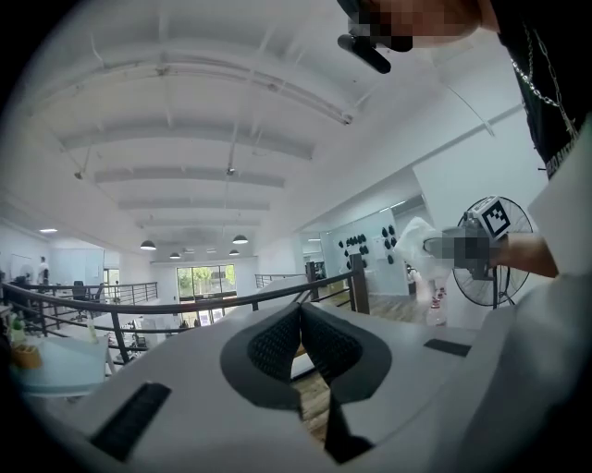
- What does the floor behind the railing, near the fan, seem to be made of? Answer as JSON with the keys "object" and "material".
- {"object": "floor", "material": "wood or wood-look planks"}
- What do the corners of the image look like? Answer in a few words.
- Dark, from the fisheye lens
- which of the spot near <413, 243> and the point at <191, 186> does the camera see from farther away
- The point at <191, 186>.
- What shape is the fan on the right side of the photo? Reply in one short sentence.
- The fan is round.
